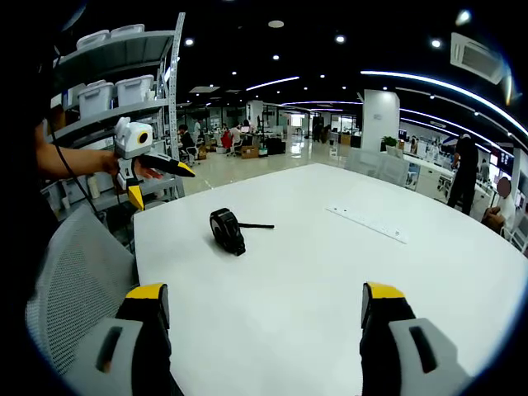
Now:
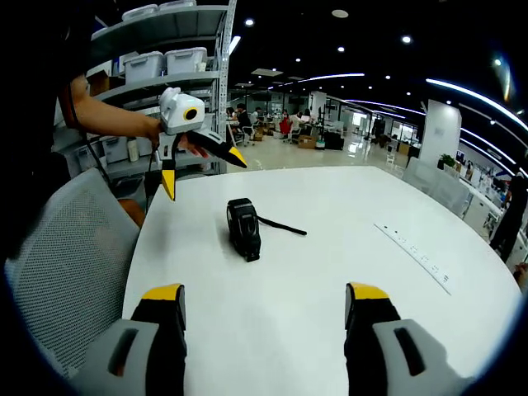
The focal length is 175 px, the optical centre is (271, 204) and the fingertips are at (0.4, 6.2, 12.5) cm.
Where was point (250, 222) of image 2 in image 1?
[234, 224]
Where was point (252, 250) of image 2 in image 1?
[239, 246]
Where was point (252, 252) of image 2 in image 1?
[239, 248]
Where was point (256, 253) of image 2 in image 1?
[242, 247]
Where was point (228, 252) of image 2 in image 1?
[219, 252]
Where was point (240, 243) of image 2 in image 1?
[229, 243]
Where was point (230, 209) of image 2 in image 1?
[214, 218]
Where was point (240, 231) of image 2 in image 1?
[227, 233]
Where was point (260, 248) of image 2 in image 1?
[244, 243]
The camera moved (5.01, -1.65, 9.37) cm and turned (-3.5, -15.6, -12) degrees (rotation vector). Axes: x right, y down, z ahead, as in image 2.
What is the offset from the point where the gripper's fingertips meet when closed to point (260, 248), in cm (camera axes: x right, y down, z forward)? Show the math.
Match in image 1: (244, 243)
Lens distortion: small
With the camera's turn undone = (244, 243) rotated by (3.5, 15.6, 12) degrees = (285, 230)
Parallax in x = 285 - 260 = 25 px
Pixels from centre = 285 - 271 = 14 px
Depth = (focal length * move right - pixels from centre * move ahead) / parallax = (175 * 5.01 - 14 * 9.37) / 25 = (876.75 - 131.18) / 25 = 745.57 / 25 = 29.8 cm
Right of the camera: about -1.9 cm
Down from the camera: about 7.8 cm
Offset = (right, down, depth) - fingertips = (-1.9, 7.8, 29.8) - (0.4, 6.2, 12.5) = (-2.3, 1.6, 17.3) cm
Between the fingers? no
